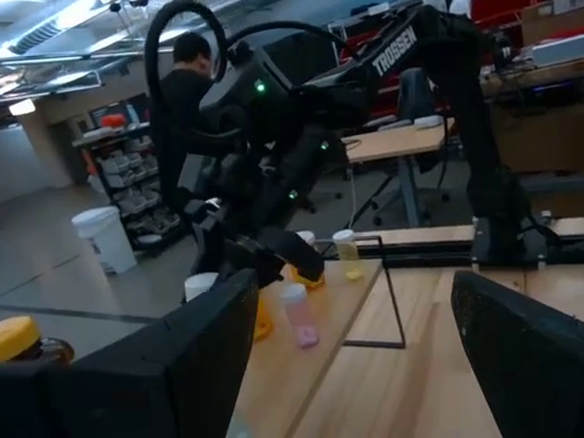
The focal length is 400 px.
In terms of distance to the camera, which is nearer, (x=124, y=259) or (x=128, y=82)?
(x=124, y=259)

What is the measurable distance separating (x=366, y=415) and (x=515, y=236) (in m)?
0.430

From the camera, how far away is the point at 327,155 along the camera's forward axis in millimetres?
381

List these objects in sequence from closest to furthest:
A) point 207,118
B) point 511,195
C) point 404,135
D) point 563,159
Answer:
1. point 207,118
2. point 511,195
3. point 563,159
4. point 404,135

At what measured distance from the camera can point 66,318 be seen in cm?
320.9

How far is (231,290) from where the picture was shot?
0.294 feet

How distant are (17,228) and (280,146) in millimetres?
6418

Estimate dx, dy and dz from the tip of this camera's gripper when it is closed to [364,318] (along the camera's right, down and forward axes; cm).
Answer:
(10.5, 15.0, 55.9)

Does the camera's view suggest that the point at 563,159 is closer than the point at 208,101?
No

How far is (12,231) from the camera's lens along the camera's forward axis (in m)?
5.587

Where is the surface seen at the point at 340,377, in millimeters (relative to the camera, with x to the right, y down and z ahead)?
(69, 226, 552)

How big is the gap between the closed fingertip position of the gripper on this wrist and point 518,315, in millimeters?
42

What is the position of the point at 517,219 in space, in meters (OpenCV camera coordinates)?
(0.404, 0.001, 0.670)

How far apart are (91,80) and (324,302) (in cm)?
615.9

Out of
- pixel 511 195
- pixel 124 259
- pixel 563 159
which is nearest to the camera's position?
pixel 511 195

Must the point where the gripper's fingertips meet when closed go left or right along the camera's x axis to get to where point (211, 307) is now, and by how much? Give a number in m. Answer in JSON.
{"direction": "left", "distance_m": 0.036}

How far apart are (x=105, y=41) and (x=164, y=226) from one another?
3014 millimetres

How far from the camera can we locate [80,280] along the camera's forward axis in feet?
12.863

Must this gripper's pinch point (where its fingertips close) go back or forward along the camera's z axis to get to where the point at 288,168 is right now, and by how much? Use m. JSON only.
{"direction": "forward", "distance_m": 0.257}

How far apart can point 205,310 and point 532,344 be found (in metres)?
0.064

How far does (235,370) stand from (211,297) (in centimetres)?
1.7

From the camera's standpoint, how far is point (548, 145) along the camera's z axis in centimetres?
217.3

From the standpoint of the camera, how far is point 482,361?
8.8 centimetres

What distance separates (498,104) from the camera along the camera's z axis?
7.363ft

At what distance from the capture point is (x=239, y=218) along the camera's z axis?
1.191ft

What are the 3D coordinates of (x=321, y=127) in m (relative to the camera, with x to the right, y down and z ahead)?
(0.030, -0.090, 0.384)

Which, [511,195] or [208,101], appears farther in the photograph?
[511,195]
